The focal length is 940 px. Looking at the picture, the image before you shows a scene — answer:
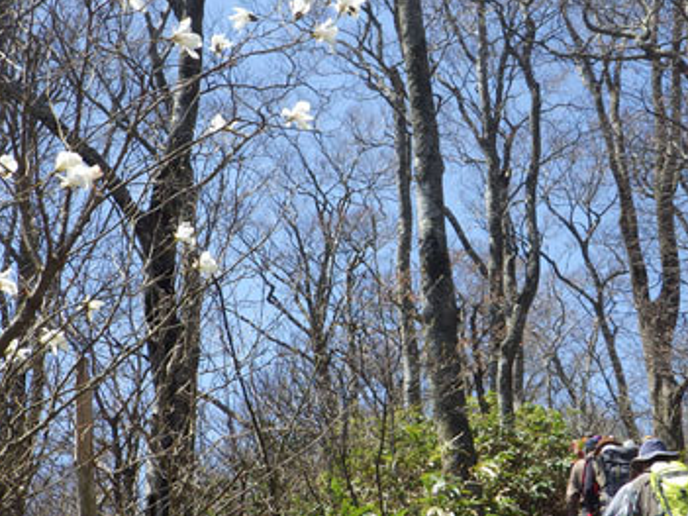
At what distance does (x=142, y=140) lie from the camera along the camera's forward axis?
16.0ft

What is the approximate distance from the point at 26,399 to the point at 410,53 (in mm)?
6031

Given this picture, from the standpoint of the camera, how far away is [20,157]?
291 cm

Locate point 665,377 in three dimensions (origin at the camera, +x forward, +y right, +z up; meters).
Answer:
(14.00, 4.87, -1.81)

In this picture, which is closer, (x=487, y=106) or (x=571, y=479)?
(x=571, y=479)

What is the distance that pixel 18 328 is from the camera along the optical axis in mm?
2862

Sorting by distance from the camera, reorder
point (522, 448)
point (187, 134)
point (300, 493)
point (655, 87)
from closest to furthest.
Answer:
point (187, 134)
point (300, 493)
point (522, 448)
point (655, 87)

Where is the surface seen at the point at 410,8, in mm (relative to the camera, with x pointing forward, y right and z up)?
(9109, 650, 2422)

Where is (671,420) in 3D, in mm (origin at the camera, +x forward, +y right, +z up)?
(13199, 4672, -2324)

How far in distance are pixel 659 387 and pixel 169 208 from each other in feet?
34.5

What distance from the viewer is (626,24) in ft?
45.3

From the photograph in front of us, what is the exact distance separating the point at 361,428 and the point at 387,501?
42.9 inches

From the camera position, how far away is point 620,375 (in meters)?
21.5

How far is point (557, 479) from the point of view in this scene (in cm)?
1061

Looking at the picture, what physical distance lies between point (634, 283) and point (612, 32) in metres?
6.47

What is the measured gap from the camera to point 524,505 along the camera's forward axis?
10.1 metres

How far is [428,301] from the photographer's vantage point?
28.1ft

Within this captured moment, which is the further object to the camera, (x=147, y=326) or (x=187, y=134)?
(x=187, y=134)

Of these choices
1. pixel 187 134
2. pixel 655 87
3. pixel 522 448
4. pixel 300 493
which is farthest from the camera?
pixel 655 87

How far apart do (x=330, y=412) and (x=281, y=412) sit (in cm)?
44

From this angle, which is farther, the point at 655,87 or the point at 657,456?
the point at 655,87

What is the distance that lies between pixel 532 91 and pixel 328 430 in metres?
13.2

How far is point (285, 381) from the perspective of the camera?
7.43 m
